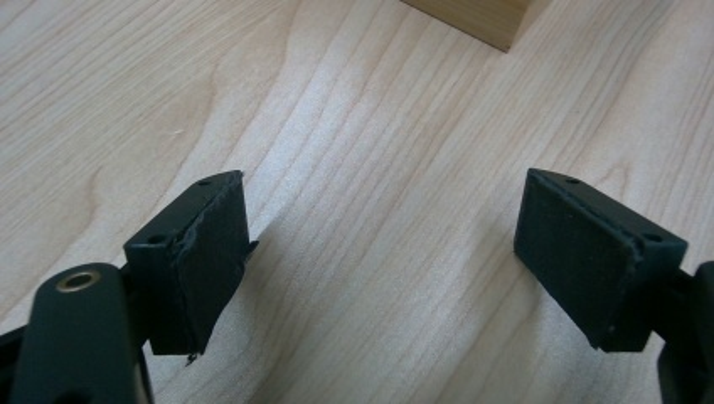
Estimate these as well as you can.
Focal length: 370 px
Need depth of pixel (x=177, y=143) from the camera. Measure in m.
0.119 metres

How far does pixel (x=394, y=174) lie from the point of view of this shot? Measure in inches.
4.4 inches

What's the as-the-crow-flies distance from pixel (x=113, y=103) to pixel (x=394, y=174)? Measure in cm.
10.1 centimetres

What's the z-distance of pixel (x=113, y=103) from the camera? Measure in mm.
127 millimetres

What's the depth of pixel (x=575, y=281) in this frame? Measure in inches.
2.8 inches

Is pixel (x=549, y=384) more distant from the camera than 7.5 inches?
No

